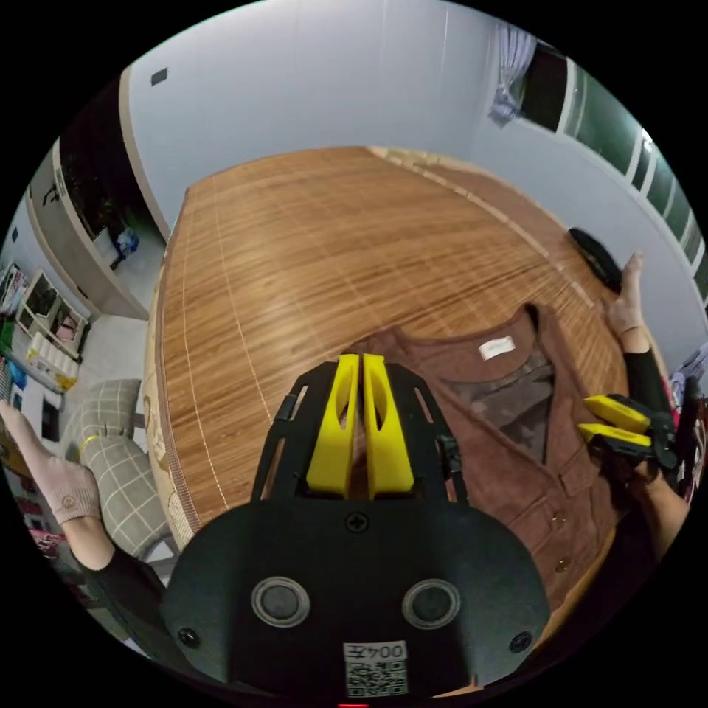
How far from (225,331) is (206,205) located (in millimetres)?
502

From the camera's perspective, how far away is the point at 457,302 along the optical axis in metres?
0.250

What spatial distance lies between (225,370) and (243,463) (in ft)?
0.306

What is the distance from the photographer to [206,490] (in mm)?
133

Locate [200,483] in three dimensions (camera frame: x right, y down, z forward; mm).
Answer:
(-140, 110, 135)

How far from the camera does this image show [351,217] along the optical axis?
330 mm

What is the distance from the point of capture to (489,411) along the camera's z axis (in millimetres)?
182

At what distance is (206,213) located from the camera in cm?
35.0

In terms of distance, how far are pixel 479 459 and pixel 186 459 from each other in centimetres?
27.5

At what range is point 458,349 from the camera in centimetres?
21.4

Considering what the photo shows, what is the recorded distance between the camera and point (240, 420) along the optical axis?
0.547 ft

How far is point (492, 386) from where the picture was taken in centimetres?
19.7

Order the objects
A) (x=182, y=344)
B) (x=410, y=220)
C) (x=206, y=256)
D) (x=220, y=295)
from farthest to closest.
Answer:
(x=410, y=220), (x=206, y=256), (x=220, y=295), (x=182, y=344)

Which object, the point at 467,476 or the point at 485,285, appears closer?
the point at 467,476

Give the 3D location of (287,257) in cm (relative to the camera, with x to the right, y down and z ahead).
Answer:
(-10.0, -14.9, 26.6)

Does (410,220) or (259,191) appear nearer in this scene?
(410,220)

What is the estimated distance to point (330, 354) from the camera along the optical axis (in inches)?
8.01

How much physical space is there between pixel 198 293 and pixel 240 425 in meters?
0.200

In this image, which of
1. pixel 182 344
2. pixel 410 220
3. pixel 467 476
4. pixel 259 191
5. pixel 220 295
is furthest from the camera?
pixel 259 191

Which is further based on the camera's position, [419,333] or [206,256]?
[206,256]

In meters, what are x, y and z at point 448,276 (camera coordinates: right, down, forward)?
(0.134, -0.123, 0.272)

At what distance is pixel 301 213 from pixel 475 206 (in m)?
0.478

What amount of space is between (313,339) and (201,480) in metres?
0.176
